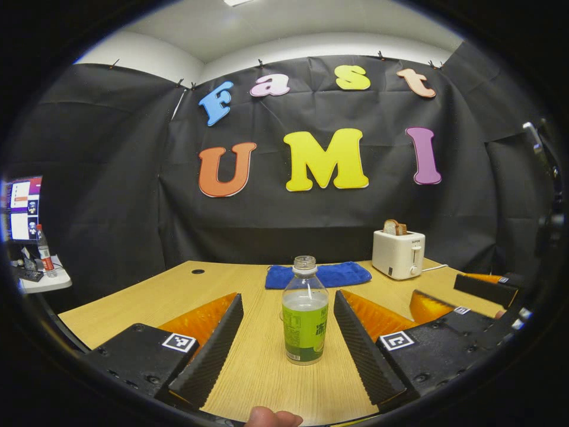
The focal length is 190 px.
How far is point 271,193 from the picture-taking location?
777 millimetres

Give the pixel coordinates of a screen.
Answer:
[24,208]

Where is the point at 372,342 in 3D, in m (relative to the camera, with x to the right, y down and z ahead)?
(0.047, 0.078, 0.070)

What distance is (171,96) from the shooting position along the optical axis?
868 millimetres

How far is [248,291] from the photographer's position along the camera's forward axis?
0.497m

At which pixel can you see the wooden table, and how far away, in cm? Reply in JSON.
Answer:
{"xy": [157, 296], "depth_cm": 39.3}

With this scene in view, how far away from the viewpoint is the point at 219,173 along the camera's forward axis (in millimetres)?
831

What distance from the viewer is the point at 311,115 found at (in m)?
0.759

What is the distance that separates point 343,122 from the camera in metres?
0.731

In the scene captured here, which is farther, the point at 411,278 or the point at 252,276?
the point at 252,276

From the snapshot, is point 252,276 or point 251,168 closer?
point 252,276

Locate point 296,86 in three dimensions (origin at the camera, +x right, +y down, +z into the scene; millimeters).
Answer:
(57, -771, 795)

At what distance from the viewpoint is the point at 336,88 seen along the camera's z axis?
0.736 m

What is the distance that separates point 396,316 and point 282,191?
705 millimetres

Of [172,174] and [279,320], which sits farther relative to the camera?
[172,174]

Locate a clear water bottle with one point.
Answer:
(305, 318)

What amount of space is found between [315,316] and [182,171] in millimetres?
958

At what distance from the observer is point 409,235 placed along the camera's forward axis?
0.498 meters

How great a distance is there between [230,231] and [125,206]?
542 mm

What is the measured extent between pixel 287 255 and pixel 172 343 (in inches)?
28.27
